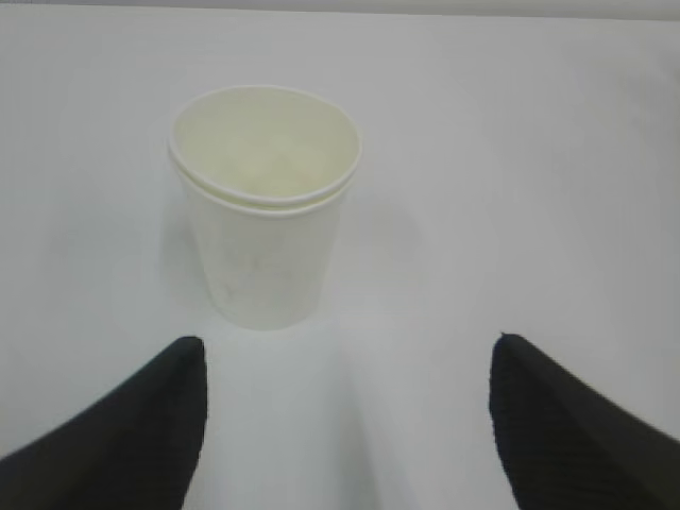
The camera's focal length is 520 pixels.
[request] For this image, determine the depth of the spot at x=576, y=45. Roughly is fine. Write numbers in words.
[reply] Five hundred nineteen millimetres.
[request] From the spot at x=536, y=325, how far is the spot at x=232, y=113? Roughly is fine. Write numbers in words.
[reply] One hundred seventy-six millimetres.
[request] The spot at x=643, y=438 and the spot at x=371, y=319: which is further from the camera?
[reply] The spot at x=371, y=319.
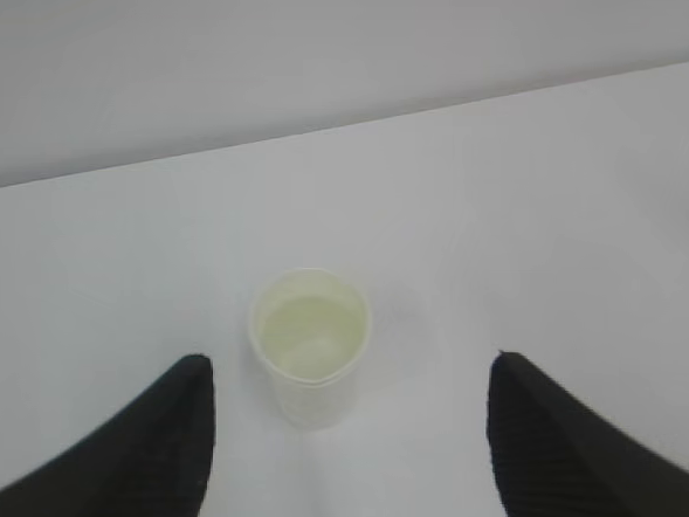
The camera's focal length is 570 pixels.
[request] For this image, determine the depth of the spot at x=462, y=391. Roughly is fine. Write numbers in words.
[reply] Three hundred ninety-two millimetres.
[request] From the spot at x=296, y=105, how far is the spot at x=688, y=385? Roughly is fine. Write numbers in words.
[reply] Four hundred three millimetres.
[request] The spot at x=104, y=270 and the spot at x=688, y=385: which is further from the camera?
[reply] The spot at x=104, y=270.
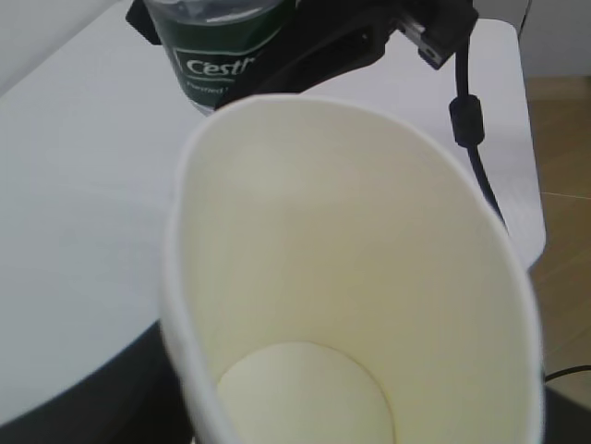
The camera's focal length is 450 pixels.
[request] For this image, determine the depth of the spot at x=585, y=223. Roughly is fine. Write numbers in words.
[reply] One thousand three hundred sixty-three millimetres.
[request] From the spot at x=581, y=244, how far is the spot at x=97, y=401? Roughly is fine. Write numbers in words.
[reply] One thousand five hundred three millimetres.
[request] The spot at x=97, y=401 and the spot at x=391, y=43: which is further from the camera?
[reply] The spot at x=391, y=43.
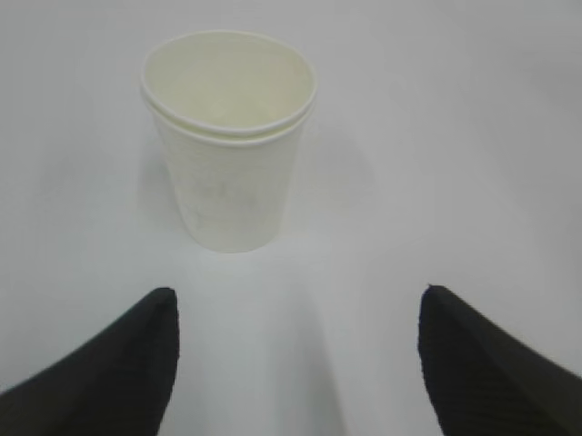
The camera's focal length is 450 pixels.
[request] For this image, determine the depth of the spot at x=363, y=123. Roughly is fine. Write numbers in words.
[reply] Three hundred seventeen millimetres.
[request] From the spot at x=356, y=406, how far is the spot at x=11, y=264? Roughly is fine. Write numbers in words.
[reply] One hundred seventy-one millimetres.
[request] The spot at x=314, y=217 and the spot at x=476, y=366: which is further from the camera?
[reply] The spot at x=314, y=217.
